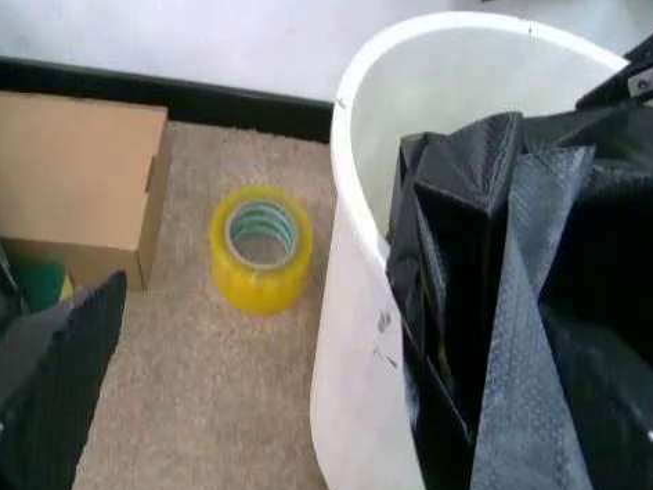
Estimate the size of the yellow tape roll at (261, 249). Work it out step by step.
Real size ~ 11.6 cm
Edges: (212, 249), (311, 249)
Size in the image = 311 - 212 = 99 px
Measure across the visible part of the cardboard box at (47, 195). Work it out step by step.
Real size ~ 19.0 cm
Edges: (41, 258), (57, 97)
Size in the image = sqrt((57 - 41)**2 + (258 - 97)**2) = 162 px
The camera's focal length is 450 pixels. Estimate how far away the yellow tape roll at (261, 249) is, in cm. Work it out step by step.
Depth = focal length * real size / size in the image = 450 * 11.6 / 99 = 52.7 cm
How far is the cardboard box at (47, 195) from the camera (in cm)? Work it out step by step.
Depth = focal length * real size / size in the image = 450 * 19.0 / 162 = 52.8 cm
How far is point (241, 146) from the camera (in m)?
0.67
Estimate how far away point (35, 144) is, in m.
0.55
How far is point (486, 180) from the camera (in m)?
0.10
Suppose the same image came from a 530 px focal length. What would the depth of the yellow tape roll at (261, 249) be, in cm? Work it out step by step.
Depth = focal length * real size / size in the image = 530 * 11.6 / 99 = 62.1 cm
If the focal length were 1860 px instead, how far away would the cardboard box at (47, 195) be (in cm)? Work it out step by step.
Depth = focal length * real size / size in the image = 1860 * 19.0 / 162 = 218.1 cm
